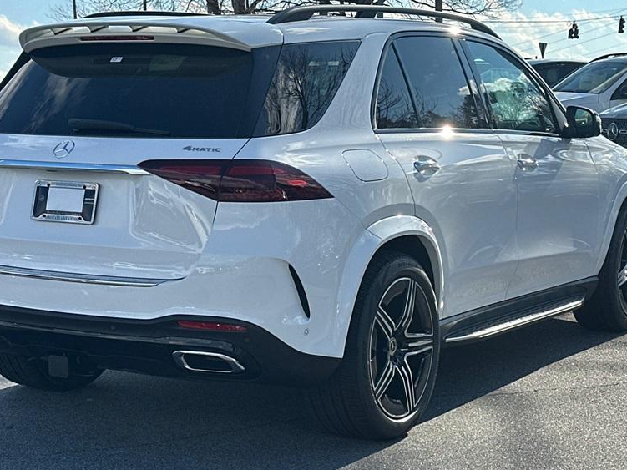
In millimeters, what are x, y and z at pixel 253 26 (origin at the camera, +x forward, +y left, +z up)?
(4653, 243, 842)

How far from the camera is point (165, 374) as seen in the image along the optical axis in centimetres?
435

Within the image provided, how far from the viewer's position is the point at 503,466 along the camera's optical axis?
4524 millimetres

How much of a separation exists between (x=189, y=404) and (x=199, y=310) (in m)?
1.33

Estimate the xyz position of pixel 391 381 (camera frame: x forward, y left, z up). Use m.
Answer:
(4.88, -0.33, -0.62)

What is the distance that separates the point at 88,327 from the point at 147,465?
2.05 feet

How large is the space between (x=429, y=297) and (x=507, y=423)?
26.5 inches

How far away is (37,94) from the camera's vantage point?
478 centimetres

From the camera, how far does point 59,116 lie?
4604mm

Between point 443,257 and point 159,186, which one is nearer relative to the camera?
point 159,186

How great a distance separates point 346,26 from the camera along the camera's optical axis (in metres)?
4.97

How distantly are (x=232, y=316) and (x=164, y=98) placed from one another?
0.91 metres

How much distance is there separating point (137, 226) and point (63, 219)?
1.07 ft

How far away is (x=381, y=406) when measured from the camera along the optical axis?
4.76 m

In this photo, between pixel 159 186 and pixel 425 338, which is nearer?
pixel 159 186

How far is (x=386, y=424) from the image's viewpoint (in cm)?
477

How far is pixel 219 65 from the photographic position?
4.48m

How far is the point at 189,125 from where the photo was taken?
14.2 ft

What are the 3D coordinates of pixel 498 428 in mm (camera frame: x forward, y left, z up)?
(5043, -808, -845)

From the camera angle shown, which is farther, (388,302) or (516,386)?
(516,386)

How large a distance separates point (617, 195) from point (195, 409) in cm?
299
